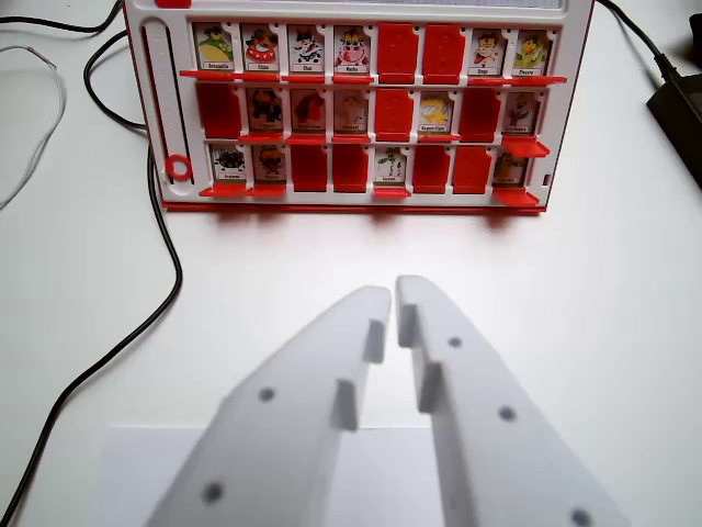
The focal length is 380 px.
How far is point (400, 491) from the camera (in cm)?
22.3
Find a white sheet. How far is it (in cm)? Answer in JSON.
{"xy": [132, 471], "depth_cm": 22.5}
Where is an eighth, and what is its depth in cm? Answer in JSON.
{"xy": [532, 52], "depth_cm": 26.4}
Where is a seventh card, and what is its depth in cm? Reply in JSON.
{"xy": [487, 52], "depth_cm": 26.3}
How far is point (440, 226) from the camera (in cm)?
31.1
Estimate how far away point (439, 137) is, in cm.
28.1
